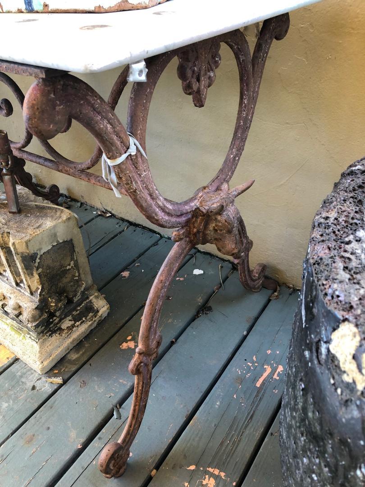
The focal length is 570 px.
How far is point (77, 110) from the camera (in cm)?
75.7
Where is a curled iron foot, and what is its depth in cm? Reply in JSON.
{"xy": [113, 460], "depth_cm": 101.2}
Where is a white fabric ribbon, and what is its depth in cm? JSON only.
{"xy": [116, 162], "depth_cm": 82.4}
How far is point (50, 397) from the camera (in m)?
1.181
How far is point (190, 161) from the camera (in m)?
1.437
